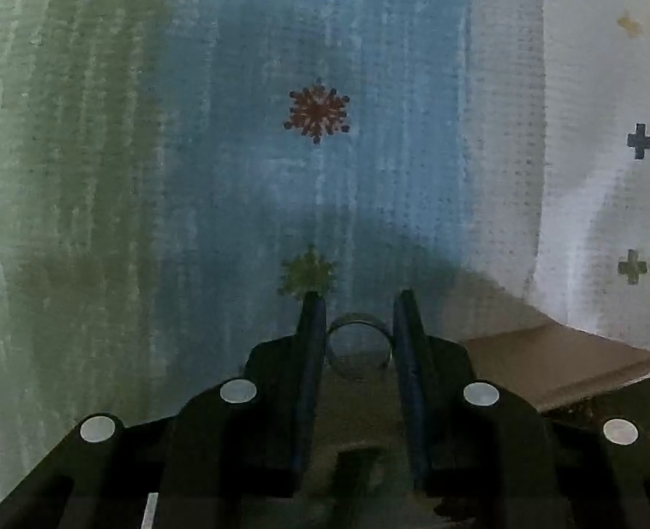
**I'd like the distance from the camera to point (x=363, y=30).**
Around 149 mm.

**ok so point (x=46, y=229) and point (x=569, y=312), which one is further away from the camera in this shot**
Point (x=569, y=312).

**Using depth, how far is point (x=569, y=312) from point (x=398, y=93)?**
Around 114 mm.

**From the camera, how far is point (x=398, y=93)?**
Around 154 mm.

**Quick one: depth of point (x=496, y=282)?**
Around 169 mm.

